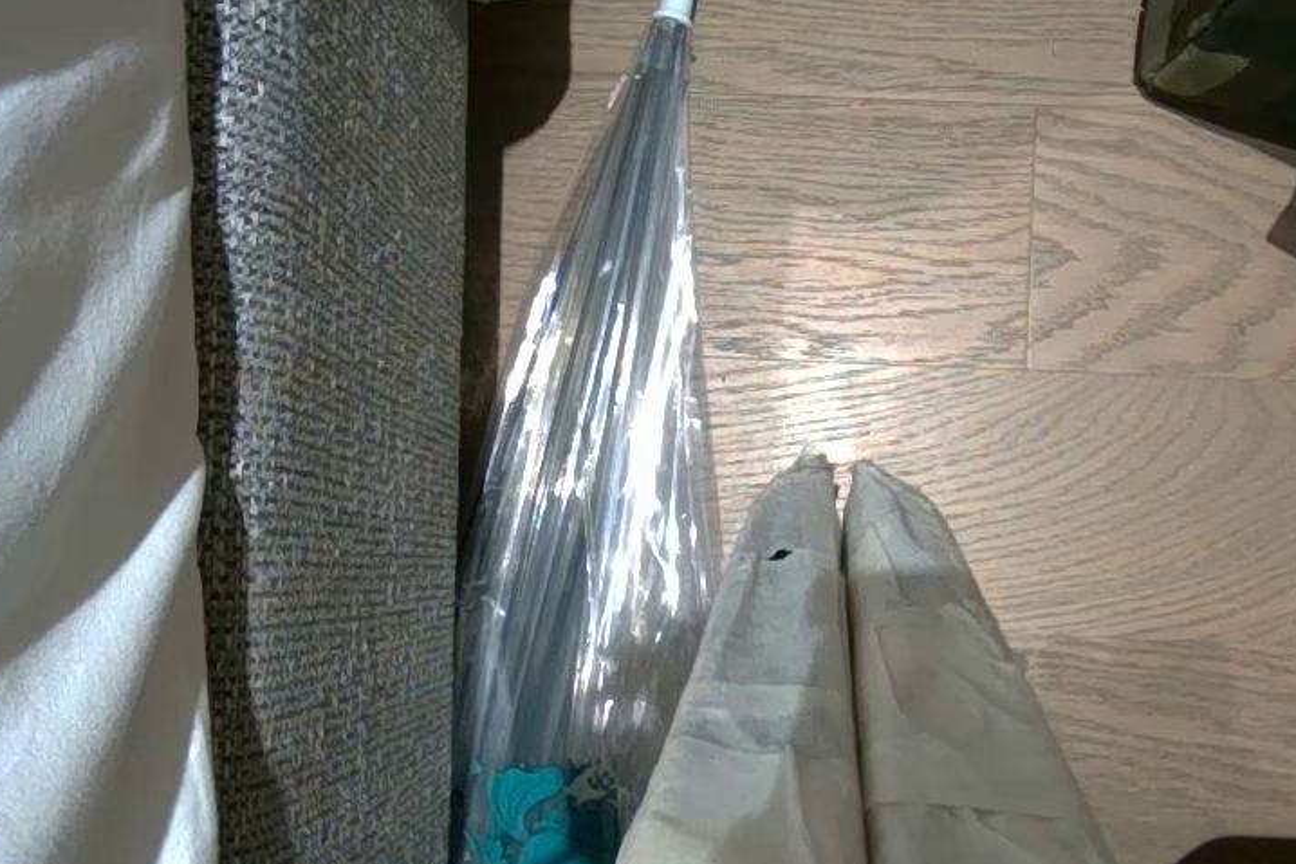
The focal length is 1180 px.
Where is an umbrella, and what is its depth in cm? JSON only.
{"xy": [596, 491], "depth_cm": 54.1}
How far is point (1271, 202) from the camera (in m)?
0.582
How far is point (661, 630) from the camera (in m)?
0.541
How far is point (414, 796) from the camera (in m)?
0.416
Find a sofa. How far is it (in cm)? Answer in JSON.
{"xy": [329, 439], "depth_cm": 32.4}
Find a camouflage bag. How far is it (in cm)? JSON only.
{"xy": [1246, 24], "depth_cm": 49.4}
